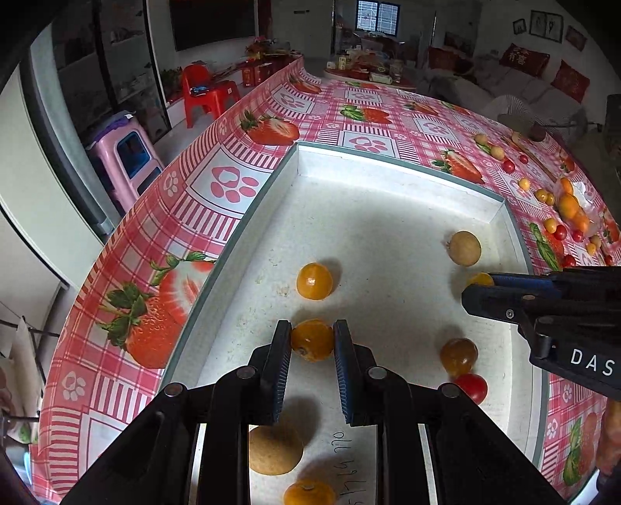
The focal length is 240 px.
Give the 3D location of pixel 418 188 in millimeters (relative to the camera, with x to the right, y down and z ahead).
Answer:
(96, -70, 197)

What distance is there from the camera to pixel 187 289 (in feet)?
0.474

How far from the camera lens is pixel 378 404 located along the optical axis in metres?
0.068

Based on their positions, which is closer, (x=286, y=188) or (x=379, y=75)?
(x=286, y=188)

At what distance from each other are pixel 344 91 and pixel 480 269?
1.521ft

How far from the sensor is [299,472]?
0.089m

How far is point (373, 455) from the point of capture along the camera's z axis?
9.4cm

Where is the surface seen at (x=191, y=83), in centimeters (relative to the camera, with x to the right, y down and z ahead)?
(-94.8, -142.1, 128.7)

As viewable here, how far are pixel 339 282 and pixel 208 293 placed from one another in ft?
0.265

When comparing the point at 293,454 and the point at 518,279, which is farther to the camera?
the point at 518,279

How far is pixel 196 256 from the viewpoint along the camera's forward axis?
0.158 meters

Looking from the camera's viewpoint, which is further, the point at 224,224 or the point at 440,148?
the point at 440,148

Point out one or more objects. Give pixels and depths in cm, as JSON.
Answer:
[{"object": "yellow fruit", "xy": [480, 278], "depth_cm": 12.7}, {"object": "orange-yellow fruit", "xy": [313, 346], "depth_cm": 11.1}, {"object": "red tomato", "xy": [472, 387], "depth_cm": 9.6}, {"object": "pink stool", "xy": [124, 155], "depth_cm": 83.8}, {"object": "white tray", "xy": [388, 165], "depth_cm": 19.0}]

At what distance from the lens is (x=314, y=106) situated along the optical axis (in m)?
0.348

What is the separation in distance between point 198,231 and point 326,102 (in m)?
0.355

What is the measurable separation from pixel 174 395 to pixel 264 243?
0.407 feet

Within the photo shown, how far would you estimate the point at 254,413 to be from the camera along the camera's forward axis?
0.067m

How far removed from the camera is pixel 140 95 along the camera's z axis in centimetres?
101.9
